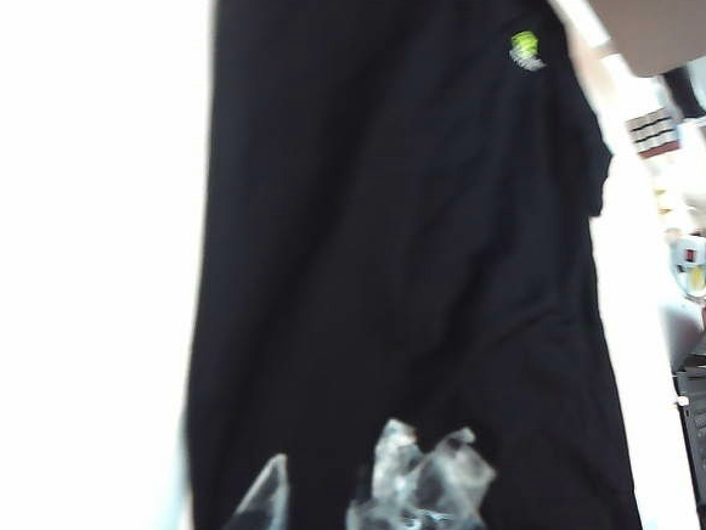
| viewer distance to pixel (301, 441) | 22 centimetres |
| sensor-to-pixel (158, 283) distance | 19 centimetres |
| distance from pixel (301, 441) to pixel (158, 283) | 8 centimetres |
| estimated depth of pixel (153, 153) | 20 centimetres |
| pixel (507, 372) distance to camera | 36 centimetres |
